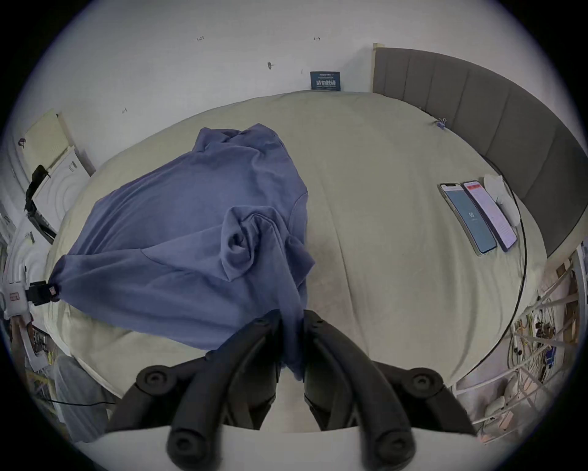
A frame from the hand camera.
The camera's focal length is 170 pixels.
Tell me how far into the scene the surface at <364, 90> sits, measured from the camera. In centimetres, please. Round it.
roughly 78 cm
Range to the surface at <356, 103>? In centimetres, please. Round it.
roughly 49 cm
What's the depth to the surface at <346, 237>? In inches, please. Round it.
roughly 8 in
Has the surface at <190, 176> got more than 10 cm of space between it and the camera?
yes
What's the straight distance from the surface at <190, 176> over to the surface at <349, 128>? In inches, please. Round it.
roughly 14 in
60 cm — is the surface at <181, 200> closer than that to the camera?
yes
